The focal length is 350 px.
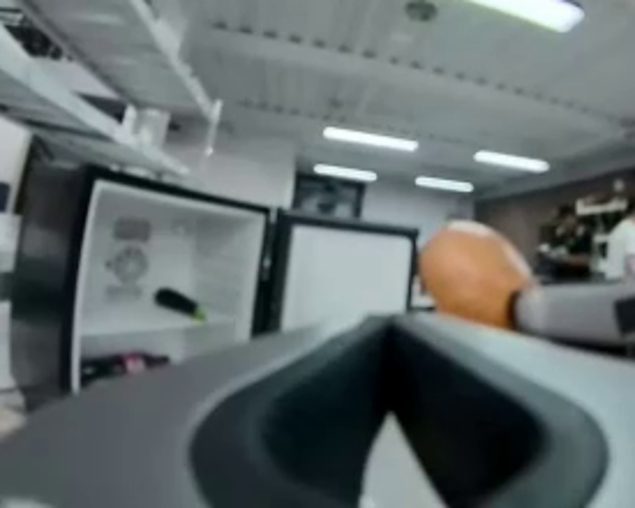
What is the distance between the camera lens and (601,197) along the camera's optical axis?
12.506 ft

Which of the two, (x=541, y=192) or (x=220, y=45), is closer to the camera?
(x=220, y=45)

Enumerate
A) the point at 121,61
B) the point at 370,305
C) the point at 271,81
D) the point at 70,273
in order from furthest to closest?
1. the point at 271,81
2. the point at 121,61
3. the point at 370,305
4. the point at 70,273

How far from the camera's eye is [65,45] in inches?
51.35

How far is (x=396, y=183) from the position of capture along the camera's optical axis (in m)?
4.95

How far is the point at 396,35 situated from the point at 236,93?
2.48m

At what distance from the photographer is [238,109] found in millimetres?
4393

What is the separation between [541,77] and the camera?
8.348ft

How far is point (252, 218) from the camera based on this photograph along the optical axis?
0.80 m

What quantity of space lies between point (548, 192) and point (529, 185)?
31.2 centimetres

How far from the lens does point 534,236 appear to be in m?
4.66

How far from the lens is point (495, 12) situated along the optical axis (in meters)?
1.83

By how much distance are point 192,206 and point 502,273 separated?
56.9cm

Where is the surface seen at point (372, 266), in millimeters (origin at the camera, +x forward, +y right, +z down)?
(888, 137, 35)

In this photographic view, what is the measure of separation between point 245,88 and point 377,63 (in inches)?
72.68

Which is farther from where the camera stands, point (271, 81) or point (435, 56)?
point (271, 81)

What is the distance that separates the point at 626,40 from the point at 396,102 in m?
2.49

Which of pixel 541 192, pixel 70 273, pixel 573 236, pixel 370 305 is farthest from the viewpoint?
pixel 541 192

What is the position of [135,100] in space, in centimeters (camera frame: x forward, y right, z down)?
(206.7, -123.7, -92.4)

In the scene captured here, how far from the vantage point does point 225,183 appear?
5.13 metres

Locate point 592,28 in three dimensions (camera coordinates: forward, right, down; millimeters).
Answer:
(1675, 2009, -1543)

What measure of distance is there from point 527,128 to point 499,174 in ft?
3.79
